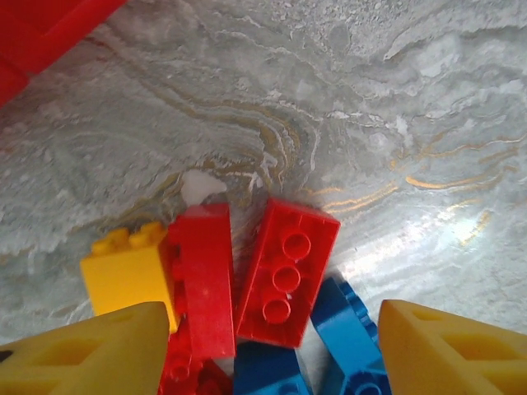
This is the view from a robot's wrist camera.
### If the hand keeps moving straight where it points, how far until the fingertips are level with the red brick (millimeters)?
48 millimetres

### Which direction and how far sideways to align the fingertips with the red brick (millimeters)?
8 millimetres right

